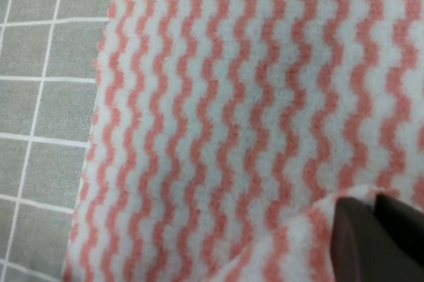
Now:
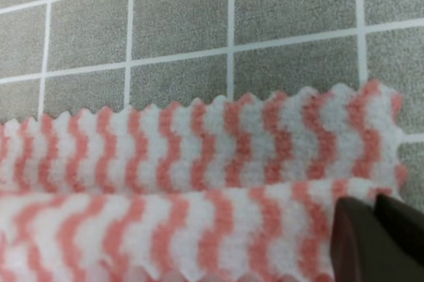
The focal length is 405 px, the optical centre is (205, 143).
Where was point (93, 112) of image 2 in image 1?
out of view
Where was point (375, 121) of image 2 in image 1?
out of view
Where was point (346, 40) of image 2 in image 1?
out of view
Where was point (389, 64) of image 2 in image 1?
out of view
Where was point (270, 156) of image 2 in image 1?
[401, 15]
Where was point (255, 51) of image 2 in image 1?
out of view
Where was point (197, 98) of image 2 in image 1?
out of view
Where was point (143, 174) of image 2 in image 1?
[279, 30]
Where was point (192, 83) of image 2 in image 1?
out of view
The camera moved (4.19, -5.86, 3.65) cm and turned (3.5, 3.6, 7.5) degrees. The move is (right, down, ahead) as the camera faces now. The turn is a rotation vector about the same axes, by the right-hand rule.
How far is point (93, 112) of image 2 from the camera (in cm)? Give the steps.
Match in image 1: out of view, so can't triangulate
Depth ≈ 18.3 cm
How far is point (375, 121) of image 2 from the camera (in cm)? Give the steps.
Match in image 1: out of view, so can't triangulate
Depth ≈ 13.6 cm
